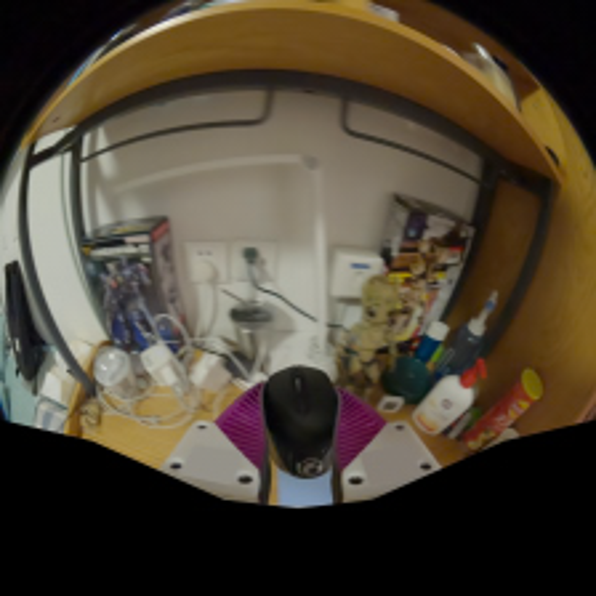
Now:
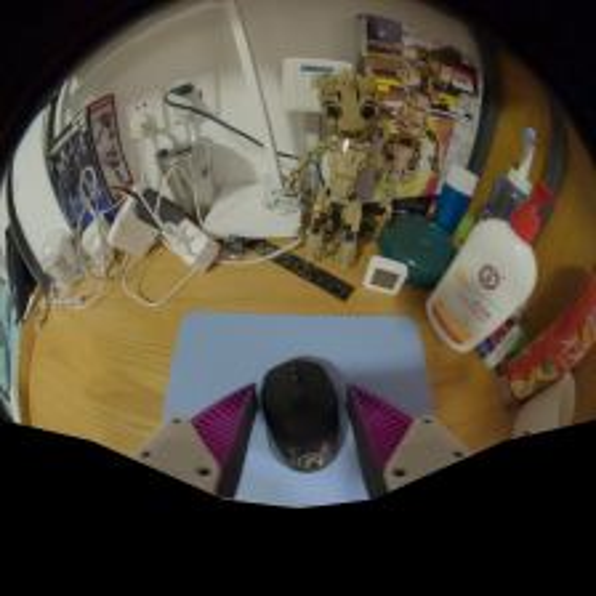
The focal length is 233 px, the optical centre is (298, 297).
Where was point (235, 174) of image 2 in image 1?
[279, 325]
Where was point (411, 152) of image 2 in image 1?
[406, 317]
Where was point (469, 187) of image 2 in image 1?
[441, 335]
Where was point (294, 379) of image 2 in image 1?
moved
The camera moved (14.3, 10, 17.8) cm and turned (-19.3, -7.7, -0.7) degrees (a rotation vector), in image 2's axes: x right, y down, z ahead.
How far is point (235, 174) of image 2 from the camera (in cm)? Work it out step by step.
Match in image 1: (279, 325)
Lens distortion: too large to triangulate
Depth by eye ~ 36.4 cm
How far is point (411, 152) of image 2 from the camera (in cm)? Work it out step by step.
Match in image 1: (406, 317)
Lens distortion: too large to triangulate
Depth by eye ~ 25.6 cm
